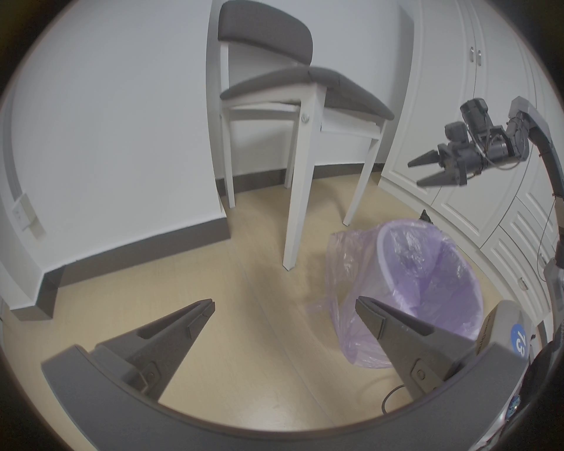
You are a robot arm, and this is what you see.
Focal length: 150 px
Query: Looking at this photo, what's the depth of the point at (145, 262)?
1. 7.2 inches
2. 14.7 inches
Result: 2. 14.7 inches
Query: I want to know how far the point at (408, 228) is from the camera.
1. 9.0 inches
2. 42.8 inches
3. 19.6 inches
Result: 1. 9.0 inches
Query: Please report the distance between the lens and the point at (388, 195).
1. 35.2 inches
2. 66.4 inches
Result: 1. 35.2 inches
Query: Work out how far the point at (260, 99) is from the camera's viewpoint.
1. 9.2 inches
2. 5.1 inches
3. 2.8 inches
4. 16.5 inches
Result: 1. 9.2 inches
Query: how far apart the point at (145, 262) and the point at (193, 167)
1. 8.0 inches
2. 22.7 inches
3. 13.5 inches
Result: 3. 13.5 inches
